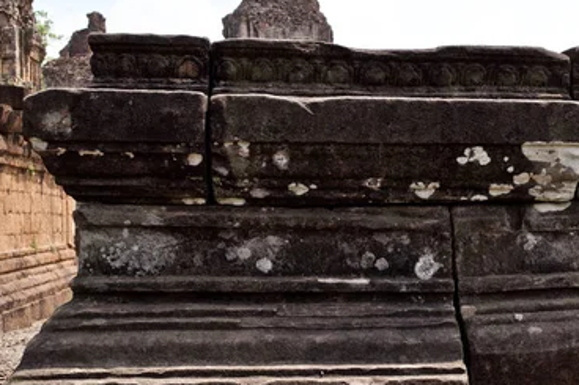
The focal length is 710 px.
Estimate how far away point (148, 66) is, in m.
2.307
